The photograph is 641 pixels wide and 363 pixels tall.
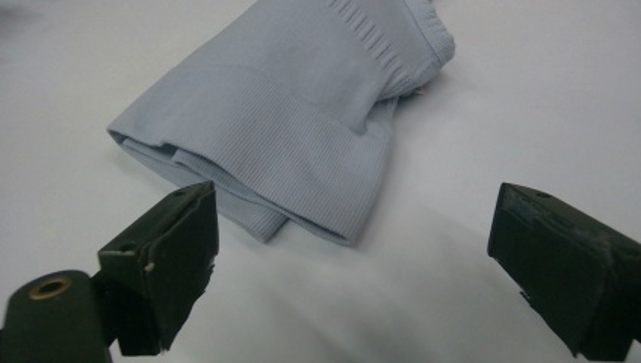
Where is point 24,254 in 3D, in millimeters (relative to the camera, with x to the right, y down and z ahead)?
(-149, 37, 165)

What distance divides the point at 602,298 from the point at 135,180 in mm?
208

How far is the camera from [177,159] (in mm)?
166

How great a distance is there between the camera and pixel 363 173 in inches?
6.57

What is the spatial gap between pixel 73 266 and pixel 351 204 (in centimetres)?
13.7

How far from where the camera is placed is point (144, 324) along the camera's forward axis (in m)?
0.06

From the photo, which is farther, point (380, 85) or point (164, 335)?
point (380, 85)

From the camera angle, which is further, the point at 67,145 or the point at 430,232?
the point at 67,145

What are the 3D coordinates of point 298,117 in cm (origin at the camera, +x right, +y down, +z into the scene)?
(-1.1, -3.3, 17.2)

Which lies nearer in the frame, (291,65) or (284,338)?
(284,338)

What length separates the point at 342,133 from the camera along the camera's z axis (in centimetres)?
17.6

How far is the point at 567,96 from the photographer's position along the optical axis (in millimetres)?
201

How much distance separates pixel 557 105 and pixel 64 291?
0.799ft

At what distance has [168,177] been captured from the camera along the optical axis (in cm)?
18.6

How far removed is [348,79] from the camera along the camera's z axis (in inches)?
7.29

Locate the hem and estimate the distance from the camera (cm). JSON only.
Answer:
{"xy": [303, 162], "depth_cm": 16.2}

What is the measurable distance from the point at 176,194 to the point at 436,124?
0.16 metres

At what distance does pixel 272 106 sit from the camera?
16.9cm
